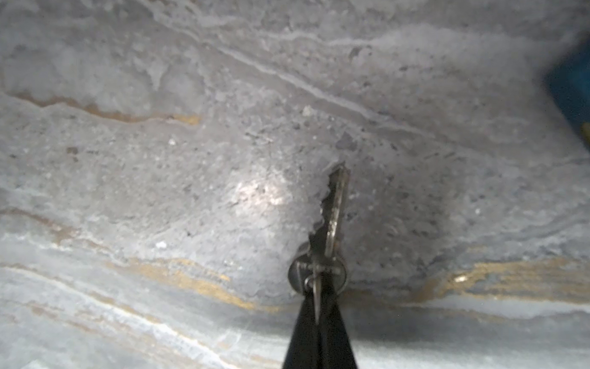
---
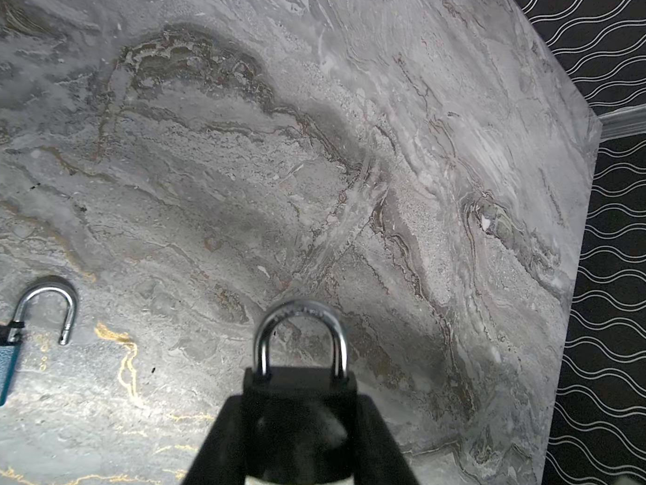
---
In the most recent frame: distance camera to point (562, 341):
58 centimeters
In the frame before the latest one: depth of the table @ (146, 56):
8 centimeters
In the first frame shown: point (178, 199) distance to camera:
10 centimeters
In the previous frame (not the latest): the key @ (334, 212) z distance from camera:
9 centimeters
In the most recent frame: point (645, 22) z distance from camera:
49 centimeters
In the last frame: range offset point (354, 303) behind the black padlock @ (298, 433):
25 centimeters
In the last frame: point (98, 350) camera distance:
21 centimeters
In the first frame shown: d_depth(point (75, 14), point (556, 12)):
3 centimeters
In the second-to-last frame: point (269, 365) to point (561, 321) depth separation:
3 centimeters
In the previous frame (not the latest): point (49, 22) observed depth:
9 centimeters
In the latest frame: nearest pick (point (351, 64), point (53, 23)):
point (53, 23)
